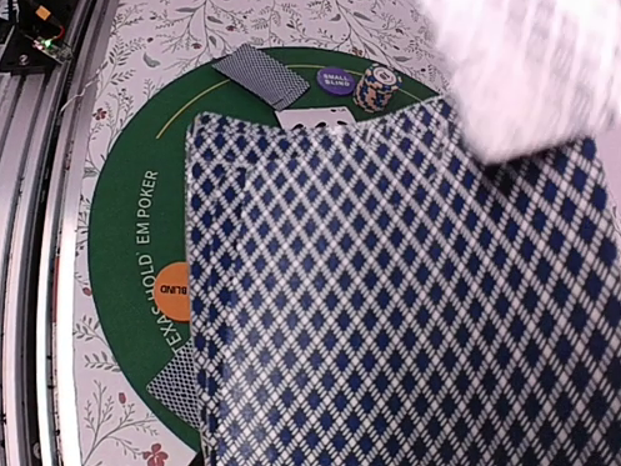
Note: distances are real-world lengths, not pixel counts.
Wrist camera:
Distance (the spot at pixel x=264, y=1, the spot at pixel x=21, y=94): 335 millimetres
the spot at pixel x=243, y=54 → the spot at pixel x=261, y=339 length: 450 millimetres
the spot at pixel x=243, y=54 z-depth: 451 millimetres
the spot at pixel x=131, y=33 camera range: 435 millimetres
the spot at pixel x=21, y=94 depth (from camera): 359 millimetres
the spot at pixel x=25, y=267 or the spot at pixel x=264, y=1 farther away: the spot at pixel x=264, y=1
